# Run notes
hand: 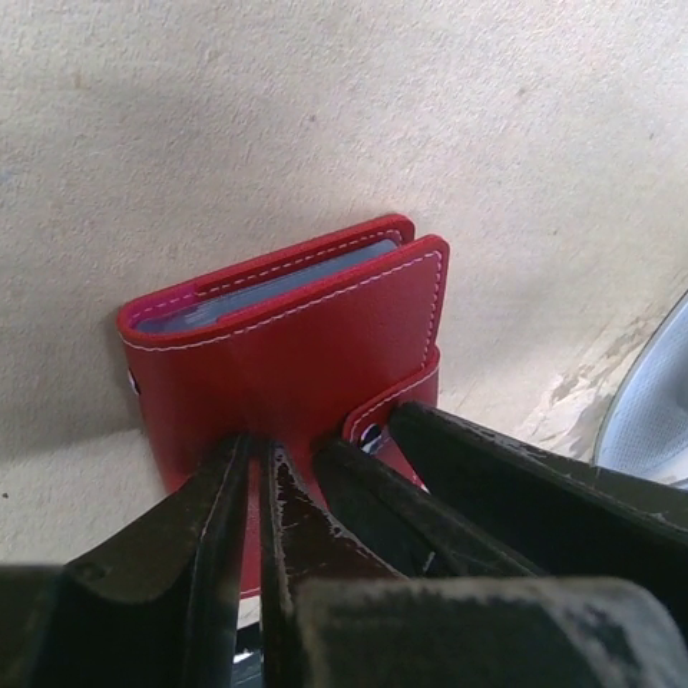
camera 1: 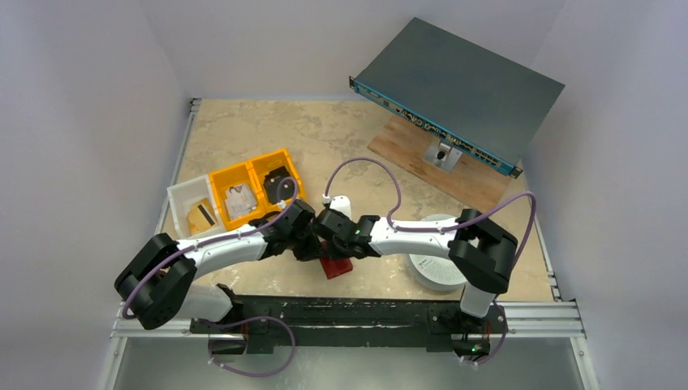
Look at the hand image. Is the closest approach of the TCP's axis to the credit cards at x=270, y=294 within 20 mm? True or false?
False
